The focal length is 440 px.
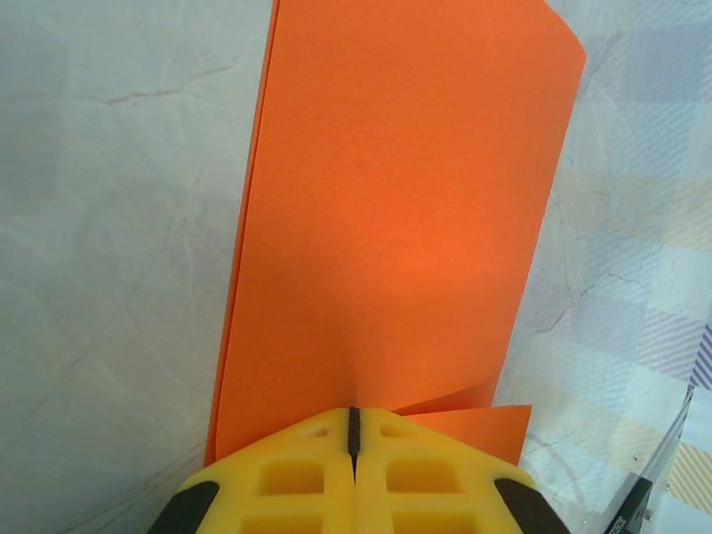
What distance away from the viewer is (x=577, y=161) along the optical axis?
14.5cm

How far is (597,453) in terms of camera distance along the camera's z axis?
0.272 meters

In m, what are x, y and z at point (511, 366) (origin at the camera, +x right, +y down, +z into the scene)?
(0.055, 0.033, 0.148)

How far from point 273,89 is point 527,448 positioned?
17.6 centimetres

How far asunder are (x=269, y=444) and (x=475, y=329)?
0.226ft

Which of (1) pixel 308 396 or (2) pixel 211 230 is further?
(1) pixel 308 396

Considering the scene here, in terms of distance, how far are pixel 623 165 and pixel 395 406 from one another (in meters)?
0.145

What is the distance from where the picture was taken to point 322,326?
0.082 m

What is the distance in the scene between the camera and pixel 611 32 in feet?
0.456

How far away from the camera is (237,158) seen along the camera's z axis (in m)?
0.063

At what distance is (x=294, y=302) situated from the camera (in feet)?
0.249

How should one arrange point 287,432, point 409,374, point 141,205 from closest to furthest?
point 141,205
point 287,432
point 409,374

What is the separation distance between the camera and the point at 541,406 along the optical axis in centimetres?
17.8

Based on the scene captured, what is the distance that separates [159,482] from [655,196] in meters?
0.251

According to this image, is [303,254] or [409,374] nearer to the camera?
[303,254]

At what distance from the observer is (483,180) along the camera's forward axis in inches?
4.19

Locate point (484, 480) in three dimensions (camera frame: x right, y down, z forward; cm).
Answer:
(2.0, 3.1, 6.3)

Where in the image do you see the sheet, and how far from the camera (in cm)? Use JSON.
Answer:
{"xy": [401, 201], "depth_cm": 8.8}
